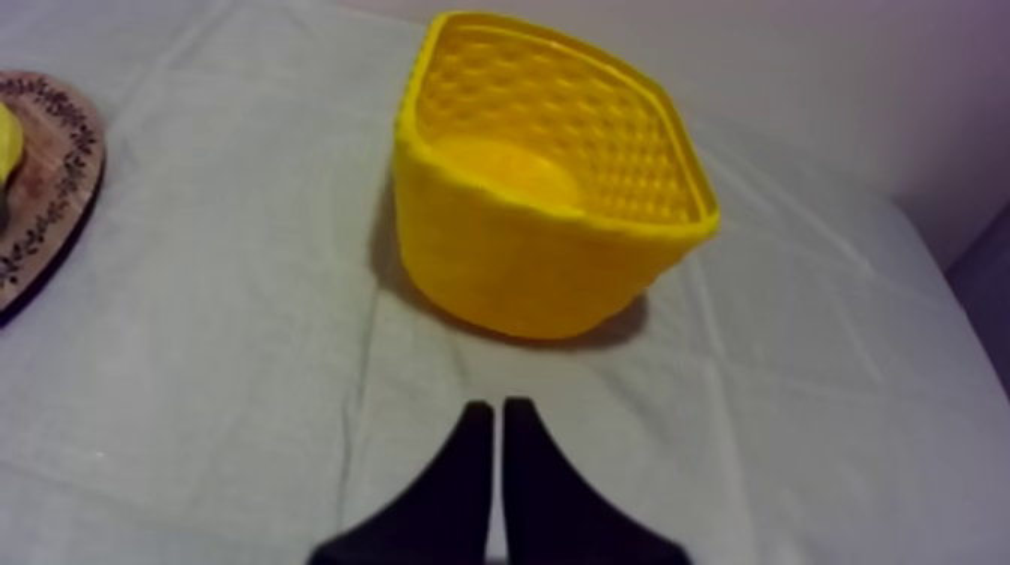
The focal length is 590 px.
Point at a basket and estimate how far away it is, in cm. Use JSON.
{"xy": [534, 203], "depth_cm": 23.9}
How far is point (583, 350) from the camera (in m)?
0.338
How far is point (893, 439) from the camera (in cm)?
37.5
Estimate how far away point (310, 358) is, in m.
0.275
